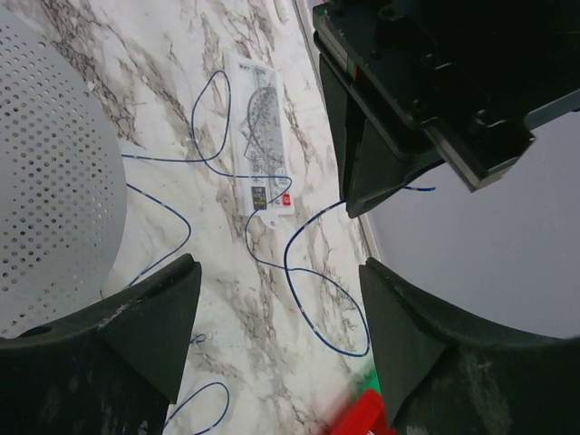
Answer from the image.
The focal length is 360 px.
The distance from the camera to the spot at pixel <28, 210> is 17.4 cm.
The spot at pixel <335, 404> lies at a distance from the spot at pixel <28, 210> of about 40.2 cm.
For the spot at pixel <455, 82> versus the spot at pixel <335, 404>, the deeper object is the spot at pixel <335, 404>.
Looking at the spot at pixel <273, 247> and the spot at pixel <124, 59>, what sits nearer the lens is the spot at pixel <124, 59>.
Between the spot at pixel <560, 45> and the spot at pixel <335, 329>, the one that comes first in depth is the spot at pixel <560, 45>.
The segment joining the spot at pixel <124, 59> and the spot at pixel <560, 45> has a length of 30.2 cm.
